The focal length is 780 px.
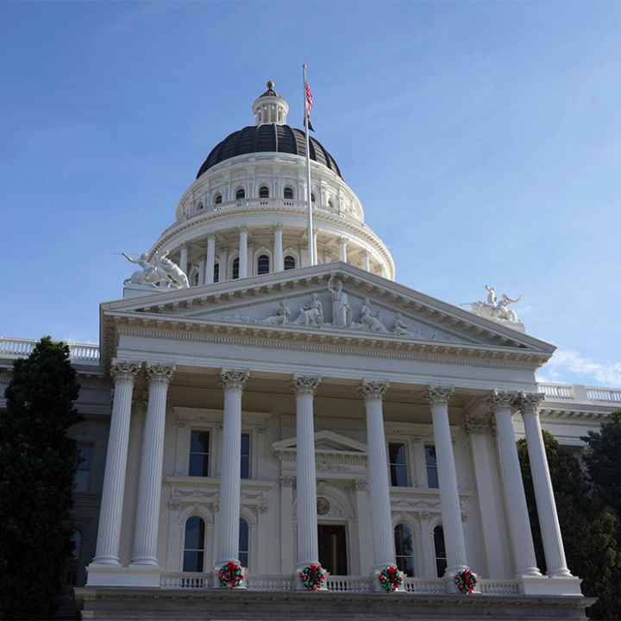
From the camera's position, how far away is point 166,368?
28.0m

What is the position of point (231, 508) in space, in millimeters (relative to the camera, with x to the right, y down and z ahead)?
(-2639, 6619, 26078)

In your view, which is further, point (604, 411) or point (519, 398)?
point (604, 411)

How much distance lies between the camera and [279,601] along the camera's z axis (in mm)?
24422

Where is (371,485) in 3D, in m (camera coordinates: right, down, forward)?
(2.18, 6.25, 27.92)

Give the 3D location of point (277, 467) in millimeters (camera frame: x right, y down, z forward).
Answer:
(-1338, 6307, 31422)

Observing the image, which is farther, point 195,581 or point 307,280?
point 307,280

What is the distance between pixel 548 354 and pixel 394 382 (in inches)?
269

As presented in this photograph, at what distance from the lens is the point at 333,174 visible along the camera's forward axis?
57.3 m

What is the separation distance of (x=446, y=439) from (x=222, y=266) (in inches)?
1035

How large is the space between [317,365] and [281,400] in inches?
143

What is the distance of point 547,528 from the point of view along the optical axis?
28625mm

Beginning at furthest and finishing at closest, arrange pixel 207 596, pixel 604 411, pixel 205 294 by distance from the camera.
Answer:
pixel 604 411 → pixel 205 294 → pixel 207 596

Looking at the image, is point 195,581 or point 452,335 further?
point 452,335

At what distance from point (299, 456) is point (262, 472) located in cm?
396

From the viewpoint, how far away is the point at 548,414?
1457 inches

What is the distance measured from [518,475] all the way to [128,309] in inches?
620

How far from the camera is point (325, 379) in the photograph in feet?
97.0

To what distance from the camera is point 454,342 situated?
102ft

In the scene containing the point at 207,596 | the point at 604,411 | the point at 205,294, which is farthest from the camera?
the point at 604,411

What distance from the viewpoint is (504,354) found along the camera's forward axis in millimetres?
31469

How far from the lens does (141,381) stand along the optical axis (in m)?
29.5

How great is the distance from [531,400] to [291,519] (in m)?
10.6
